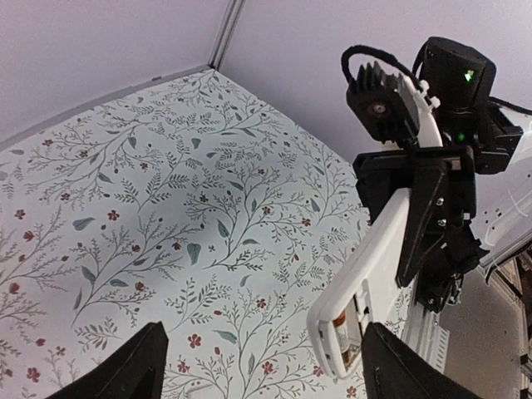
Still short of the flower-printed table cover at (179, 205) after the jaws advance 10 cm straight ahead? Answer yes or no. yes
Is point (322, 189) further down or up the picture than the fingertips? up
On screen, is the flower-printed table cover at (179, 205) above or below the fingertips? above
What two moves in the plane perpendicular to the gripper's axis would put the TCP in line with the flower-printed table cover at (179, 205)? 12.6 cm to the left, 10.1 cm down
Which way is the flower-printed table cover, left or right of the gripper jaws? left
